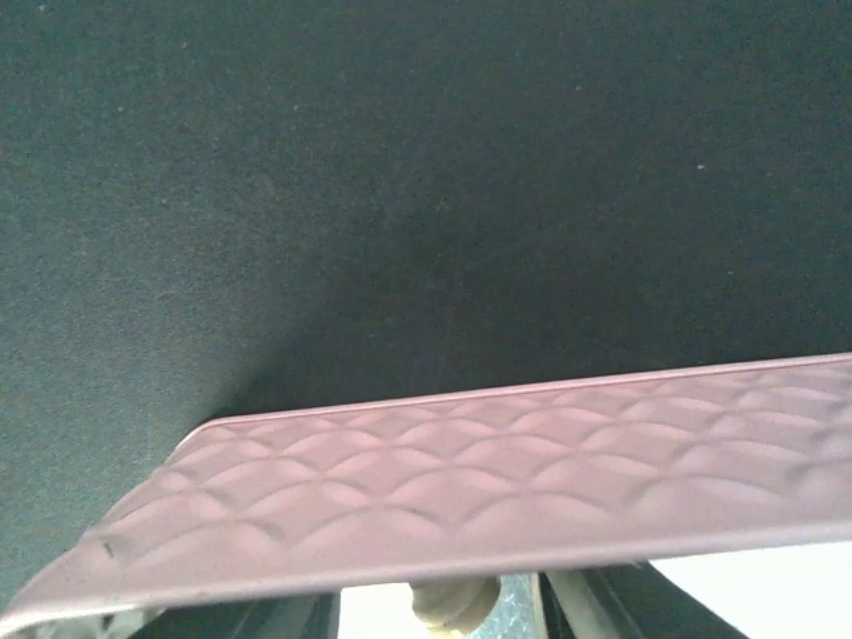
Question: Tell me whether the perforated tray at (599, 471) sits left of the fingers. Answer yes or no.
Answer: No.

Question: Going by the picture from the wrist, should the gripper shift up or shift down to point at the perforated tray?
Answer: Up.

